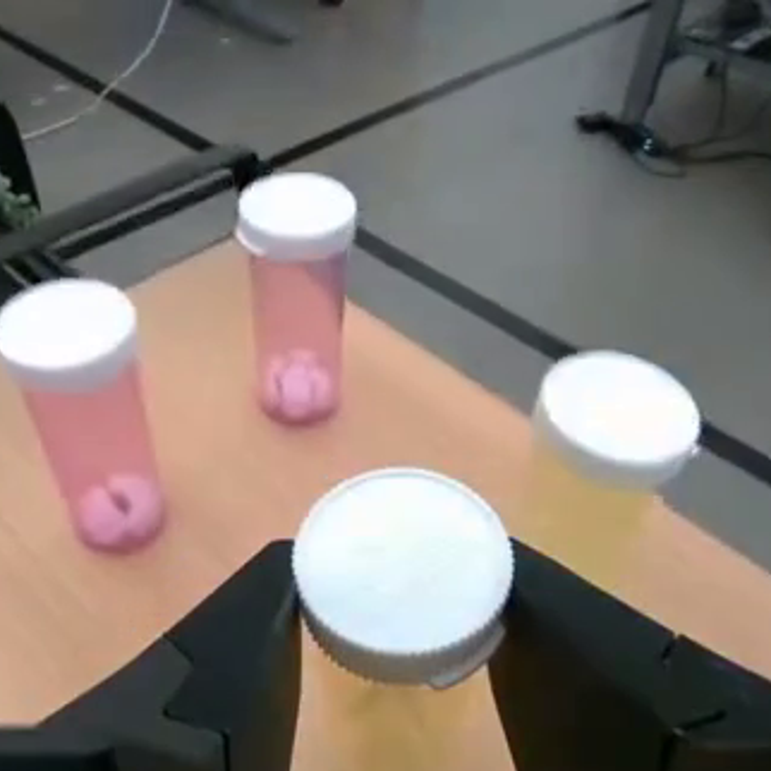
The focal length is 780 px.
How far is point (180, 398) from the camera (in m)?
0.218
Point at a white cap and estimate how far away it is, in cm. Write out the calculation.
Pixel: (621, 420)
Edges: (540, 398), (695, 440)
Apparent span = sqrt((695 - 540)**2 + (440 - 398)**2) = 161 px
True span ~ 2.6 cm
Distance = focal length * true span / apparent span = 780 * 2.6 / 161 = 12.6 cm
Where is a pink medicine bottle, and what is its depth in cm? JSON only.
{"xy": [65, 324], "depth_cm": 14.5}
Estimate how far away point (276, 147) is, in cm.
238.8
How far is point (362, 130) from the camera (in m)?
2.475
